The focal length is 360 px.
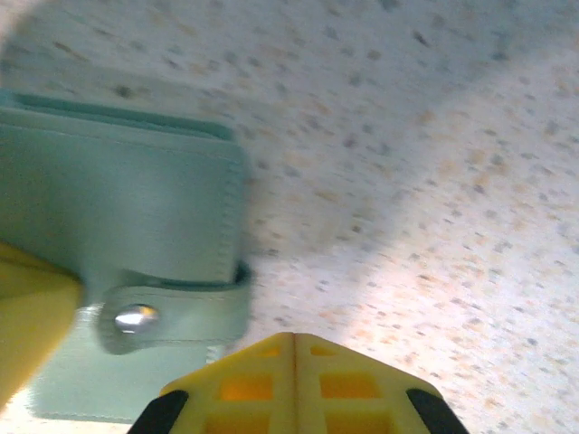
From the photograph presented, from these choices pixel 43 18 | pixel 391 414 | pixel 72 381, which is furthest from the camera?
pixel 72 381

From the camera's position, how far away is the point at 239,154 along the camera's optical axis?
8.6 cm

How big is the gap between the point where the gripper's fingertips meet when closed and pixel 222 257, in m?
0.032

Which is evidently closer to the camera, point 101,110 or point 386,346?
point 101,110

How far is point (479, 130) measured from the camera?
0.098m

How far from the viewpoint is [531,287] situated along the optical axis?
4.75 inches

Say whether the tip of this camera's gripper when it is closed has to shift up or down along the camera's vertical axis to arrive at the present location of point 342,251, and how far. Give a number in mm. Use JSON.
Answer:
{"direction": "up", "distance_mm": 25}

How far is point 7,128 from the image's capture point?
80 mm

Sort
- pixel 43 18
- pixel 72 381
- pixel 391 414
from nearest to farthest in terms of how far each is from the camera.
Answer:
pixel 391 414
pixel 43 18
pixel 72 381

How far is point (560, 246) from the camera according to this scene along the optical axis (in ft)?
0.373

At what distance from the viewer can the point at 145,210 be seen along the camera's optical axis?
0.299ft

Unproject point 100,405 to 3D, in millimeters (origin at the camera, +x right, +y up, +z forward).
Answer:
(-66, -65, 122)

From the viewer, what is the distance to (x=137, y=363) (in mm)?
118

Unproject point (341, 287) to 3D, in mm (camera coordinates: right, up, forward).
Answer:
(17, -23, 121)

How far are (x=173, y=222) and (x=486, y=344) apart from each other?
121mm

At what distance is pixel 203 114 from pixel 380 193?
5.6cm

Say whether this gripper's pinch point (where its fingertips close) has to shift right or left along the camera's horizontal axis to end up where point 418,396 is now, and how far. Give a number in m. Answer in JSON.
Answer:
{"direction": "right", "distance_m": 0.020}

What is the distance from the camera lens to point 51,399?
11.9cm

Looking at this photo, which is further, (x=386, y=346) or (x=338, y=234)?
(x=386, y=346)

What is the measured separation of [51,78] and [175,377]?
0.100 meters

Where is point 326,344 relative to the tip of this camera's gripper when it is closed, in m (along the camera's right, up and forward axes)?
(0.007, 0.006, -0.010)

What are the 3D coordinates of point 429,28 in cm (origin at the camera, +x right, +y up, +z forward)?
(3.4, 4.8, 8.7)

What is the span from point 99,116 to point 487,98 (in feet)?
0.345

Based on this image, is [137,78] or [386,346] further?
[386,346]

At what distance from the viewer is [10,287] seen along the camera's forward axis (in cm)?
7.5

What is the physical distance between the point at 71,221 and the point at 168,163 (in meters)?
0.031

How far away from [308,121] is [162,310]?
0.068 metres
